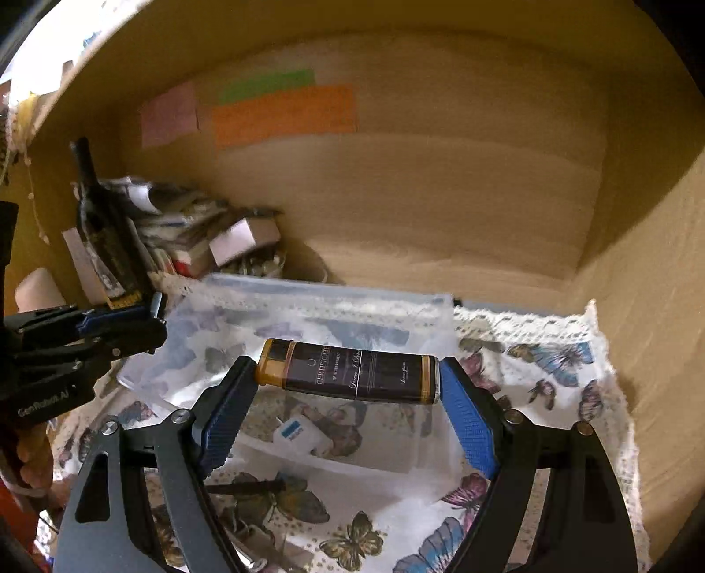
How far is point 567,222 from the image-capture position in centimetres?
25.2

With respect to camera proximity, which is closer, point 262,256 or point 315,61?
point 315,61

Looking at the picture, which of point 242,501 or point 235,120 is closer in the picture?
point 242,501

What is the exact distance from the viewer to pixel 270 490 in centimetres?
16.2

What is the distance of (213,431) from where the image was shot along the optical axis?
0.07 m

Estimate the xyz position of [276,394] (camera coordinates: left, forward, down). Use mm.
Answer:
(66, 237, 96)

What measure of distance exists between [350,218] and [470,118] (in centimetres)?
19.5

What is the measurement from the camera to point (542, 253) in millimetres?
289

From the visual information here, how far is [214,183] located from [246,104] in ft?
0.44

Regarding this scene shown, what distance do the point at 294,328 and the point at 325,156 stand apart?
210 millimetres

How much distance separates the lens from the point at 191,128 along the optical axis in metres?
0.31

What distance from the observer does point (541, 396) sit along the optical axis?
20.4 centimetres

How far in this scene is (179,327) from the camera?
30.4 centimetres

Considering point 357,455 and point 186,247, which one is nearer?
point 357,455

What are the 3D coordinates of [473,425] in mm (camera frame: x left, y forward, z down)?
(-42, 74, 43)

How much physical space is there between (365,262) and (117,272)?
34.1 centimetres

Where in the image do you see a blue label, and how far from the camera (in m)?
(291, 428), 0.171 m

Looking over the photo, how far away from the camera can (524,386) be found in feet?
0.72
